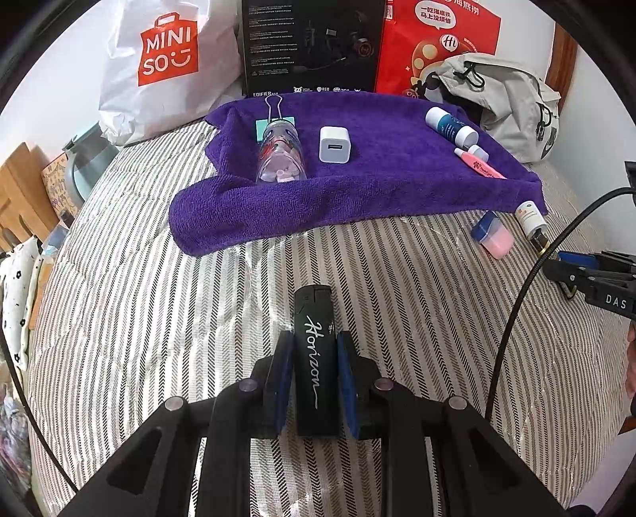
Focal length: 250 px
From the lens, the pink highlighter at pixel (483, 167) is about 0.21 metres away.
By my estimate, the blue-and-white bottle at pixel (449, 125) is 0.24 metres from the camera.
The distance between the lens and the purple towel at pixel (378, 191) is 0.15 metres.
In the depth comparison of the white charger at pixel (334, 144) and the spot at pixel (254, 78), the closer one is the white charger at pixel (334, 144).
Between the spot at pixel (430, 210) and the spot at pixel (425, 100), the lens is nearest to the spot at pixel (430, 210).
How much farther the spot at pixel (150, 140) is than the spot at pixel (137, 405) from the camera: 0.18 metres.
